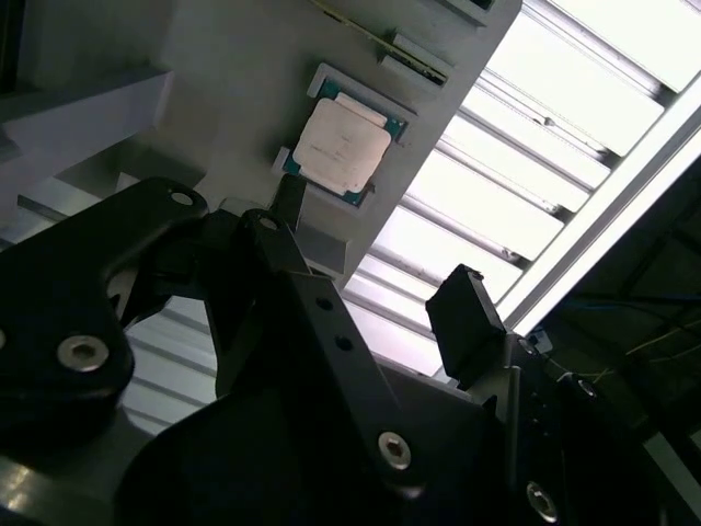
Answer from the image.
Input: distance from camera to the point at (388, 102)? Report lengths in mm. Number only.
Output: 223
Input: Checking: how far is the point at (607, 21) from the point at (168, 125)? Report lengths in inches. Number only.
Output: 9
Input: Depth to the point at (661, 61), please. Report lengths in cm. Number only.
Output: 23
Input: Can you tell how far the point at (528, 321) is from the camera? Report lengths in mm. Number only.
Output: 309
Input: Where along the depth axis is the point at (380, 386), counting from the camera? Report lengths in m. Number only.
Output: 0.07
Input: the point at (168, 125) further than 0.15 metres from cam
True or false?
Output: True
